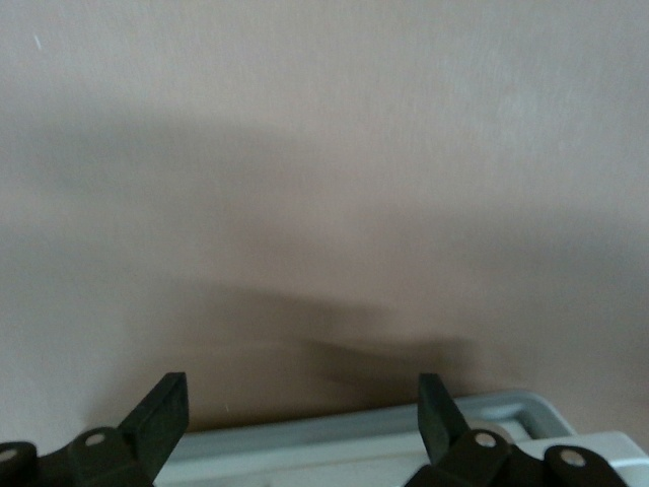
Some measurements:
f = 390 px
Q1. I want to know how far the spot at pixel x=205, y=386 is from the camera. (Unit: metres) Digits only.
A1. 0.221

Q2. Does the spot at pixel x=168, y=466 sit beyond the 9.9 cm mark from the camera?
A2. Yes.

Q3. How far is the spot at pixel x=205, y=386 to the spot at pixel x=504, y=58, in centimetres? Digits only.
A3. 22.3

